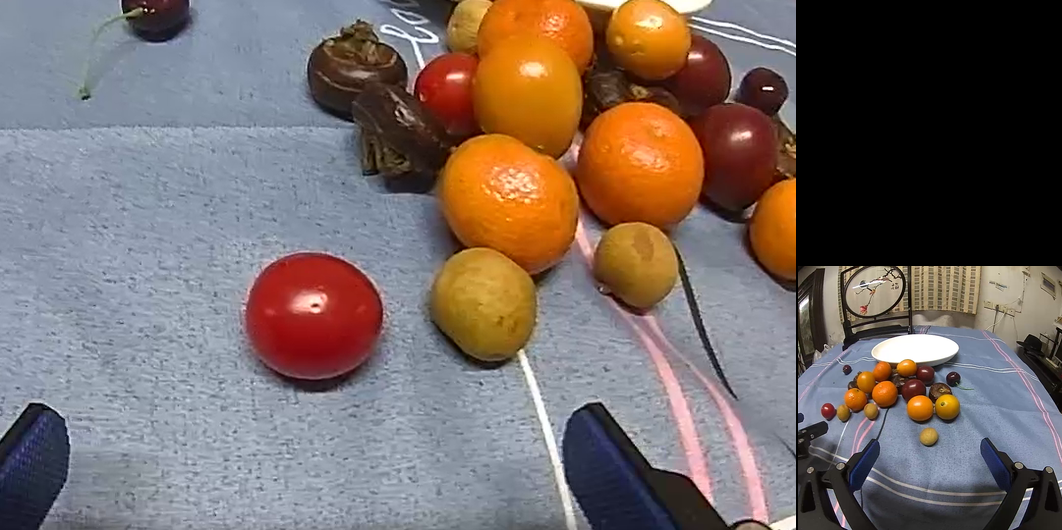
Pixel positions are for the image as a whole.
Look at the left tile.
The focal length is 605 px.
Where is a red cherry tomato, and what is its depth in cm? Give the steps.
Pixel: (313, 318)
Edge pixels: (245, 314), (383, 321)
Size in pixels = √((383 − 245)² + (321 − 314)²) = 138 px
True size ≈ 3.3 cm
Depth = focal length × true size ÷ size in pixels = 605 × 3.3 ÷ 138 = 14.5 cm
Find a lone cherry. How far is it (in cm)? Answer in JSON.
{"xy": [155, 5], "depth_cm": 23.0}
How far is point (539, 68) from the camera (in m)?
0.166
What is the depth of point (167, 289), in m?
0.164
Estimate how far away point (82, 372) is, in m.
0.146
